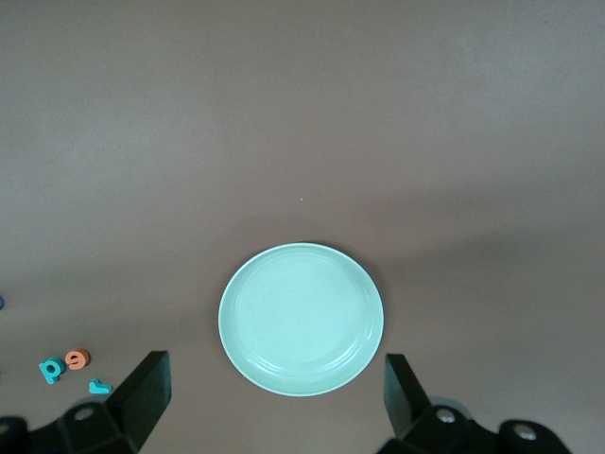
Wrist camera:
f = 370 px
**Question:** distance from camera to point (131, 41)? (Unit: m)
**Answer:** 0.395 m.

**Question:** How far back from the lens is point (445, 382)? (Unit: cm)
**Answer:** 48.2 cm.

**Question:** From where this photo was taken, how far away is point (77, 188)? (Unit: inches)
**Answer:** 16.9 in.

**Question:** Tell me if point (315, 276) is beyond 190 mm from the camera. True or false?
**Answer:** True.

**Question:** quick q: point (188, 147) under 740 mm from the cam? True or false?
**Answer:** True.

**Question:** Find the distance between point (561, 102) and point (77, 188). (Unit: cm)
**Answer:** 56.7 cm.

